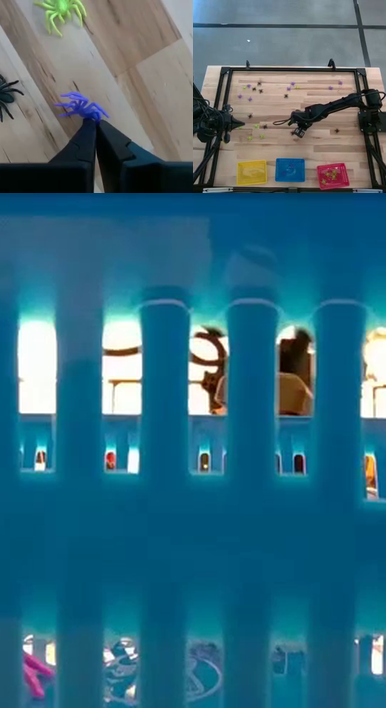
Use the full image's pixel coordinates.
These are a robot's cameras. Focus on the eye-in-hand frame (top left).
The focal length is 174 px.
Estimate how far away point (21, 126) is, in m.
0.09
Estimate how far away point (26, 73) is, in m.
0.09
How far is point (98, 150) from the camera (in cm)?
9.0
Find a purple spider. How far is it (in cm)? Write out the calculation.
Location: (80, 108)
Edges: (80, 116), (83, 95)
Size in pixels = sqrt((83 - 80)**2 + (116 - 95)**2) = 21 px
Physical size ~ 1.1 cm
Depth = focal length * physical size / size in pixels = 174 * 1.1 / 21 = 9.1 cm
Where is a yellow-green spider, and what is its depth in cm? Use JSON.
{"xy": [60, 8], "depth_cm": 8.1}
